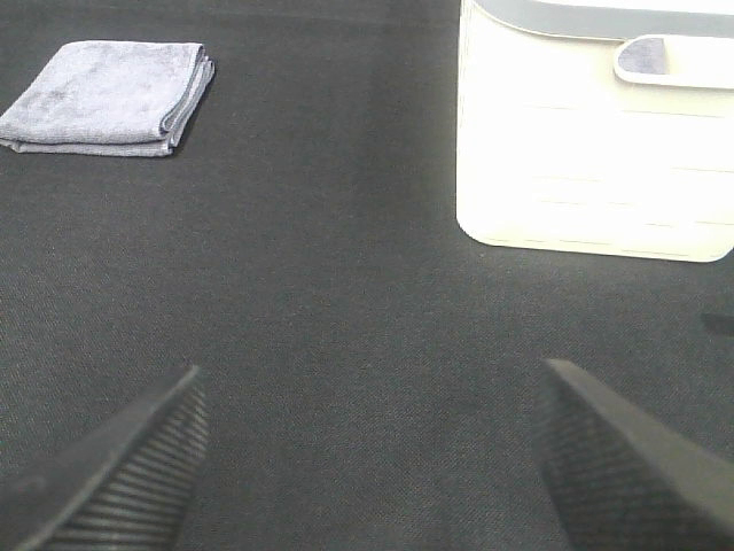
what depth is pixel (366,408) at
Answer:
0.374 m from the camera.
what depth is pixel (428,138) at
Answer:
0.548 m from the camera.
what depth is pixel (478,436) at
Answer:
0.363 m from the camera.
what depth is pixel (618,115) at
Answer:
0.343 m from the camera.
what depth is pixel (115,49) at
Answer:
0.596 m from the camera.
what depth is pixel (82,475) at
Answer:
0.077 m from the camera.
